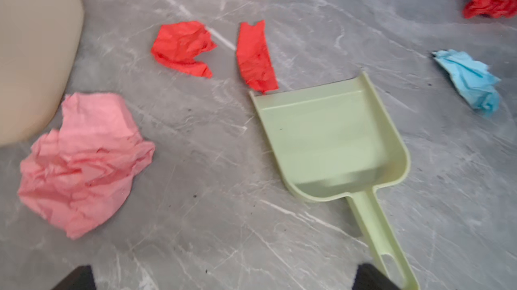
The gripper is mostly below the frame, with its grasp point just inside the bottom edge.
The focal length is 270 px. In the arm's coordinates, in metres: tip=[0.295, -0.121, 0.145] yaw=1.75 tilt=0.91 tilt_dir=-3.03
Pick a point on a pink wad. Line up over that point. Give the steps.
Pink wad: at (82, 161)
Going straight down, the gripper lands at: (206, 273)
Offset right in the picture ≈ -0.103 m
Offset up in the picture ≈ 0.077 m
Picture right, in the arm's axes = (cos(yaw), sin(yaw)) = (cos(1.75), sin(1.75)) = (-0.178, 0.984)
Picture up, in the arm's axes = (-sin(yaw), cos(yaw)) = (-0.984, -0.178)
Move = offset right · picture right + offset up · picture up = -0.103 · (-0.178, 0.984) + 0.077 · (-0.984, -0.178) = (-0.057, -0.115) m
Target = tip + move = (0.295, -0.121) + (-0.057, -0.115) = (0.238, -0.236) m
Distance to move = √((-0.057)² + (-0.115)²) = 0.128 m
Lined up before the move (within 0.02 m)? 0.128 ≥ 0.02, so no
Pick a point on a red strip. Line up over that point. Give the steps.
Red strip: at (256, 57)
Going straight down, the gripper lands at: (206, 273)
Offset right in the picture ≈ 0.049 m
Offset up in the picture ≈ 0.197 m
Picture right, in the arm's axes = (cos(yaw), sin(yaw)) = (cos(1.75), sin(1.75)) = (-0.178, 0.984)
Picture up, in the arm's axes = (-sin(yaw), cos(yaw)) = (-0.984, -0.178)
Move = offset right · picture right + offset up · picture up = 0.049 · (-0.178, 0.984) + 0.197 · (-0.984, -0.178) = (-0.203, 0.013) m
Target = tip + move = (0.295, -0.121) + (-0.203, 0.013) = (0.092, -0.108) m
Distance to move = √((-0.203)² + 0.013²) = 0.203 m
Lined up before the move (within 0.02 m)? 0.203 ≥ 0.02, so no
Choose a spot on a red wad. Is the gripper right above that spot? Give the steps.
Red wad: at (181, 49)
Going straight down, the gripper lands at: (206, 273)
Offset right in the picture ≈ -0.032 m
Offset up in the picture ≈ 0.198 m
Picture right, in the arm's axes = (cos(yaw), sin(yaw)) = (cos(1.75), sin(1.75)) = (-0.178, 0.984)
Picture up, in the arm's axes = (-sin(yaw), cos(yaw)) = (-0.984, -0.178)
Move = offset right · picture right + offset up · picture up = -0.032 · (-0.178, 0.984) + 0.198 · (-0.984, -0.178) = (-0.189, -0.067) m
Target = tip + move = (0.295, -0.121) + (-0.189, -0.067) = (0.106, -0.188) m
Distance to move = √((-0.189)² + (-0.067)²) = 0.201 m
Lined up (within 0.02 m)? 0.201 ≥ 0.02, so no
